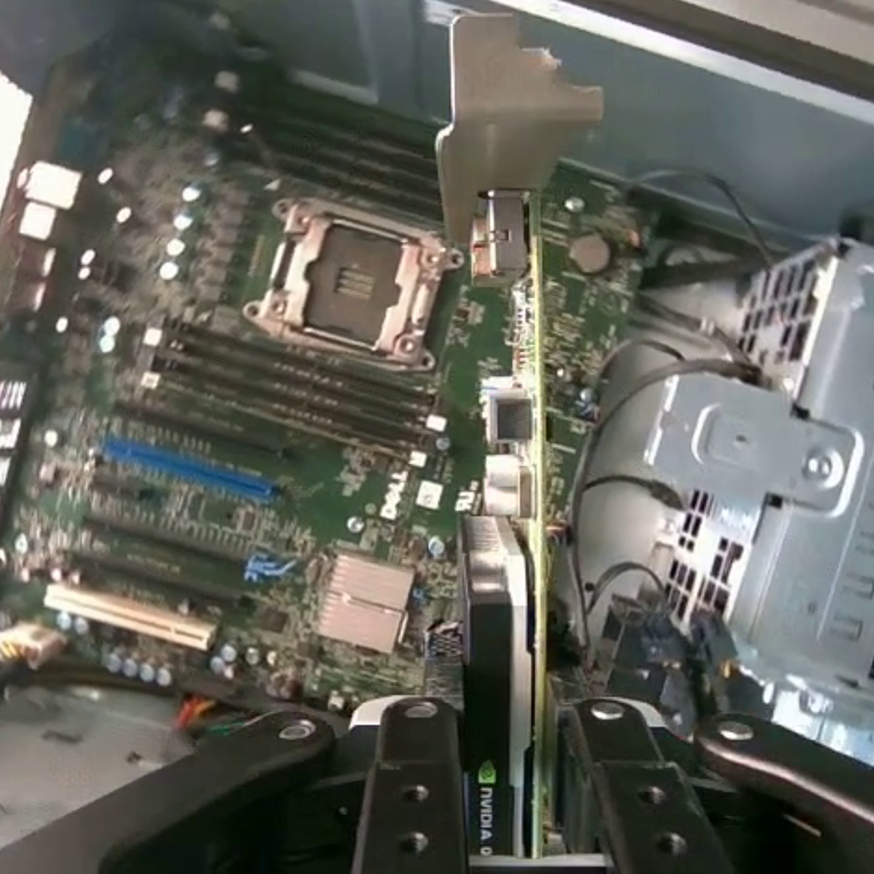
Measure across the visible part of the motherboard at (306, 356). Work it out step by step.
Physical size: about 30.6 cm
Edges: (217, 676), (375, 111)
Size in pixels = sqrt((375 - 217)^2 + (676 - 111)^2) = 587 px
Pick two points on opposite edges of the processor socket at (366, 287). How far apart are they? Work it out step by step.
Physical size: about 8.4 cm
Edges: (274, 262), (432, 306)
Size in pixels = sqrt((432 - 274)^2 + (306 - 262)^2) = 164 px
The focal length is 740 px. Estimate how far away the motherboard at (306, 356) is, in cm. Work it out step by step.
Depth = focal length * physical size / size in pixels = 740 * 30.6 / 587 = 38.6 cm
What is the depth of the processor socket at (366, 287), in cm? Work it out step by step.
Depth = focal length * physical size / size in pixels = 740 * 8.4 / 164 = 37.9 cm
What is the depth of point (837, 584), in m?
0.32
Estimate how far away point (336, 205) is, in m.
0.38
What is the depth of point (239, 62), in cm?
36.7
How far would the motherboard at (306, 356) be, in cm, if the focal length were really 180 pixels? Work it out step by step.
Depth = focal length * physical size / size in pixels = 180 * 30.6 / 587 = 9.4 cm
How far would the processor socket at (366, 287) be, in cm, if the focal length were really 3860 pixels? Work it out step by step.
Depth = focal length * physical size / size in pixels = 3860 * 8.4 / 164 = 197.7 cm
